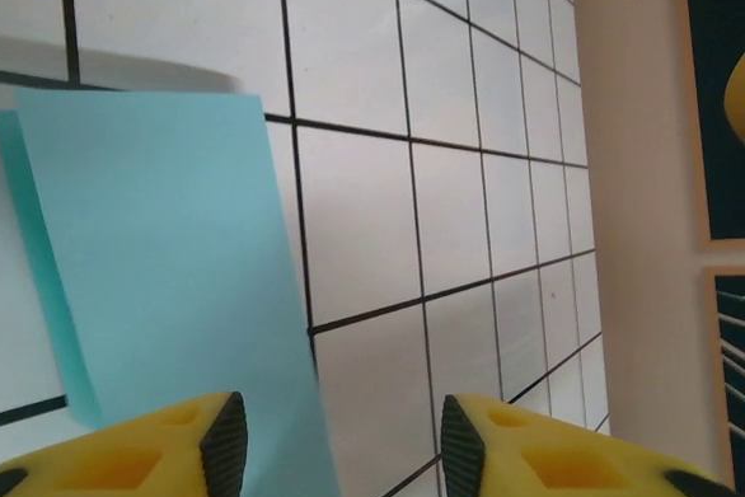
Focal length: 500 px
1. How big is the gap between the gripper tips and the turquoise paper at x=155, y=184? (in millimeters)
approx. 117 mm
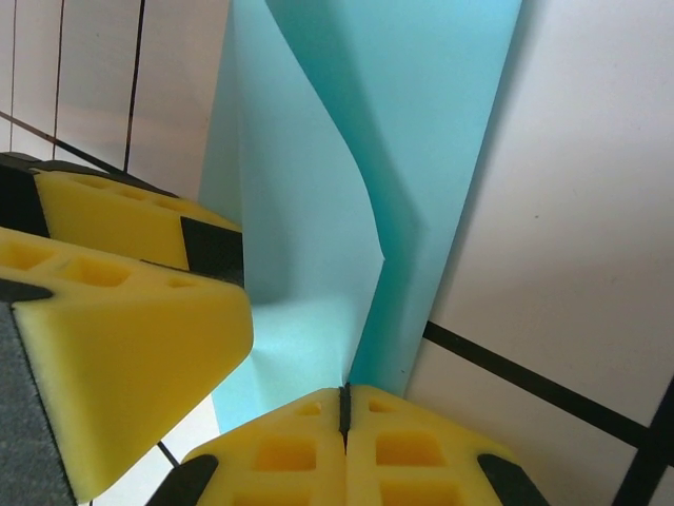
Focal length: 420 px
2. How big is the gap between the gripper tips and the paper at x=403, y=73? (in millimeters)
approx. 76 mm
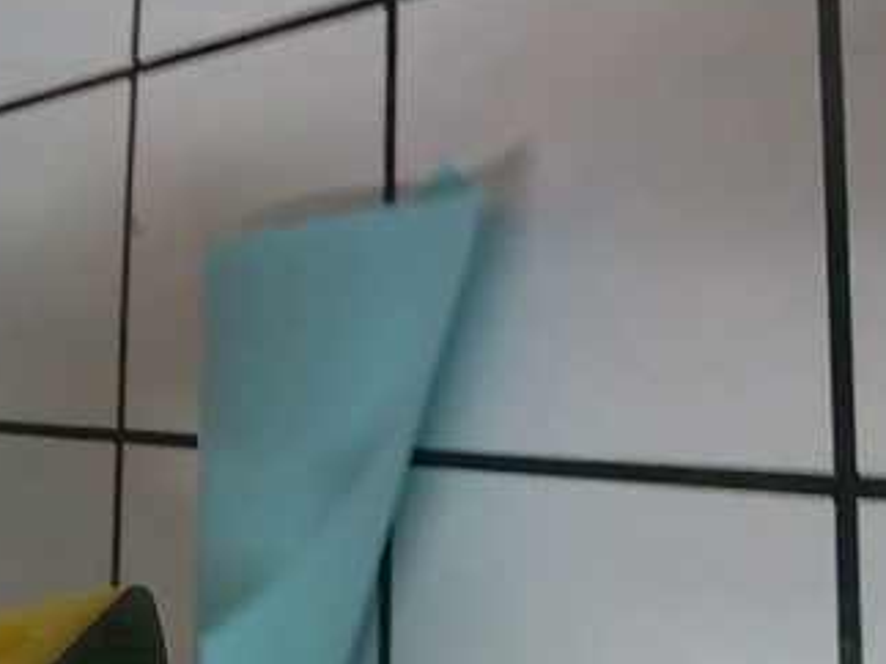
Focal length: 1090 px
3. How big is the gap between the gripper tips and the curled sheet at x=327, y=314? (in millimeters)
approx. 152 mm
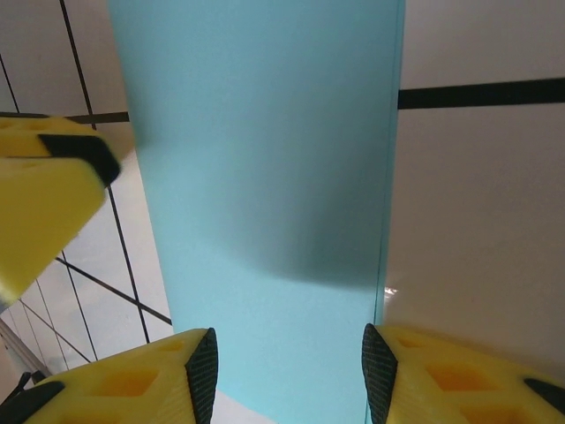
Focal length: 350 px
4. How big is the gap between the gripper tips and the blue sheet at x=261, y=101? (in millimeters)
approx. 67 mm
